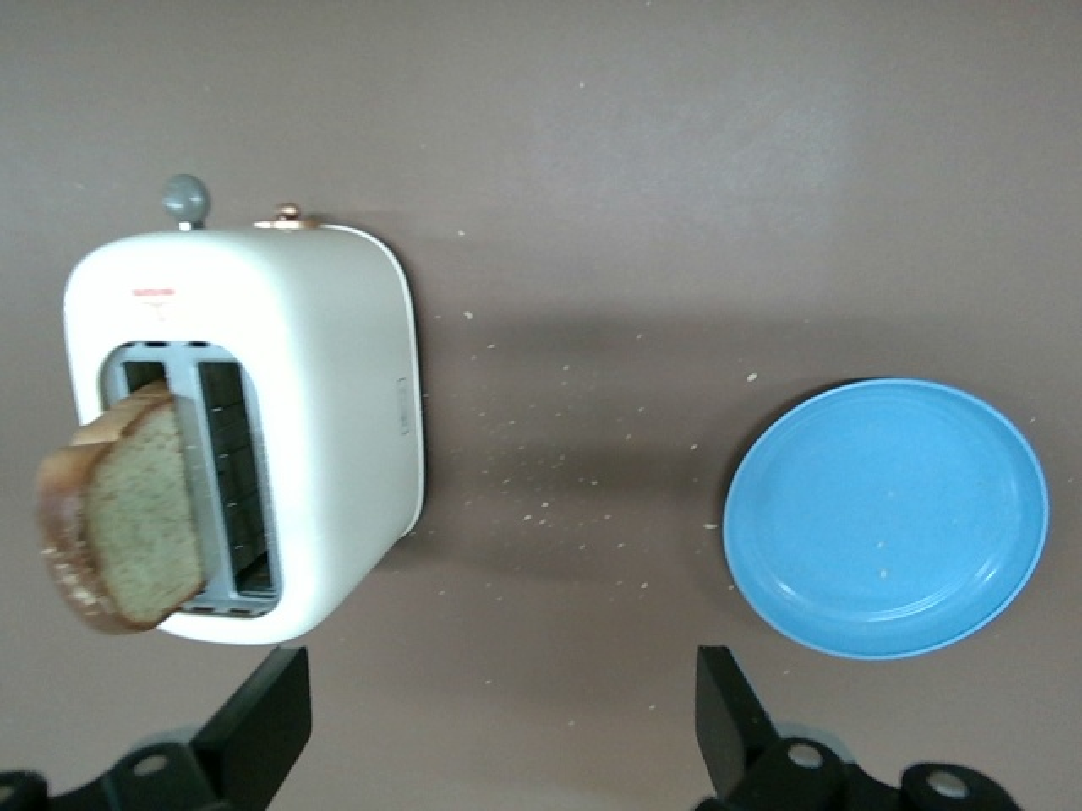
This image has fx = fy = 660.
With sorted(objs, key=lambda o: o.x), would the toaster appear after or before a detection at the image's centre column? before
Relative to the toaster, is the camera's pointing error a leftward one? no
